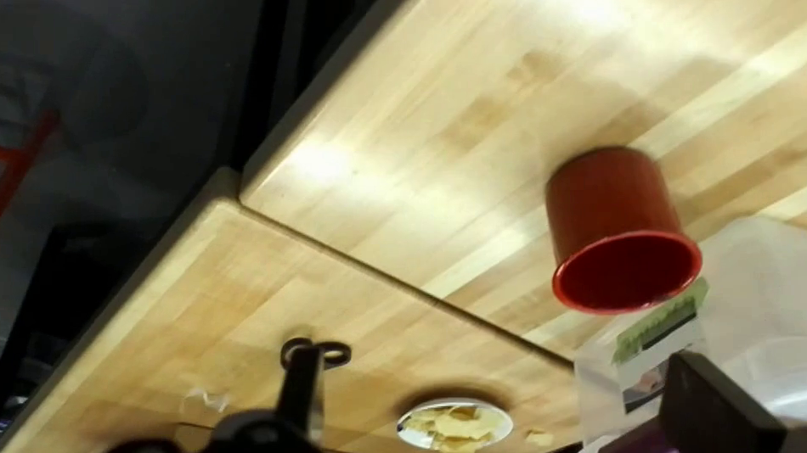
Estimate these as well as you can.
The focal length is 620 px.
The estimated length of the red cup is 5 inches.
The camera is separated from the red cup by 17 inches.
